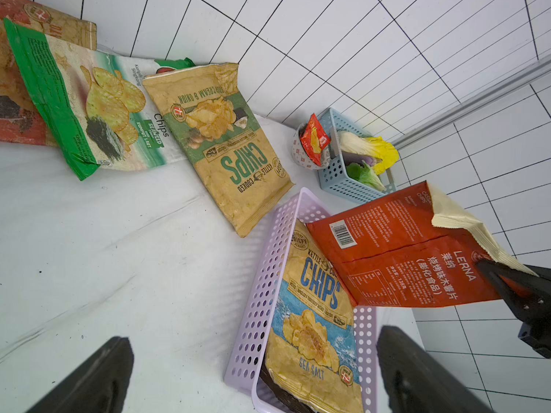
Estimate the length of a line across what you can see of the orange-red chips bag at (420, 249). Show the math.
Real size ≈ 17.6 cm
Edge pixels: (399, 191), (441, 306)
Size in the image = √((441 - 399)² + (306 - 191)²) = 122 px
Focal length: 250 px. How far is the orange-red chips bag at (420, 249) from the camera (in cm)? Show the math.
Depth = focal length · real size / size in the image = 250 · 17.6 / 122 = 36.1 cm
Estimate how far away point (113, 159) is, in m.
0.334
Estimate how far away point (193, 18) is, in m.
0.414
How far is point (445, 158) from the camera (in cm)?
79.8
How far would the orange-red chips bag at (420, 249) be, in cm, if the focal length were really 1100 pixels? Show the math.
Depth = focal length · real size / size in the image = 1100 · 17.6 / 122 = 158.7 cm
